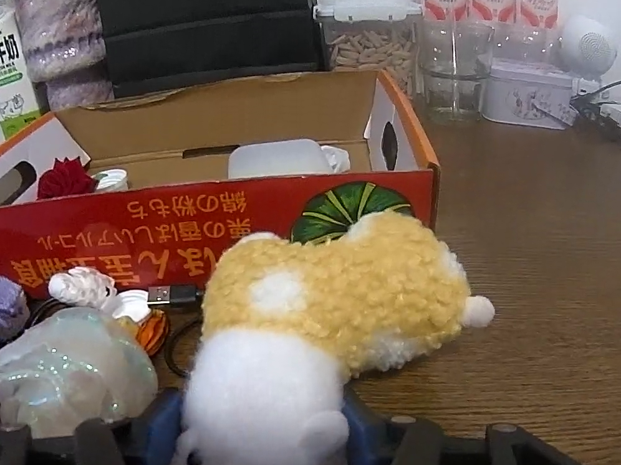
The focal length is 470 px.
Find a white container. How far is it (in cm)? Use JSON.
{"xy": [277, 160], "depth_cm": 27.8}
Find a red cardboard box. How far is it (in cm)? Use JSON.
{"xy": [165, 231], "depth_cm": 22.8}
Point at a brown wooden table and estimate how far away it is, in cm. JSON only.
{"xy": [570, 306], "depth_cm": 21.1}
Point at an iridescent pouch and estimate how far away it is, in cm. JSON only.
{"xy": [75, 368], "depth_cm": 15.0}
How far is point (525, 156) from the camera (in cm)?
36.6
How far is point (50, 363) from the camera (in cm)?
15.1
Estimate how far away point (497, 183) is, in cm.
32.7
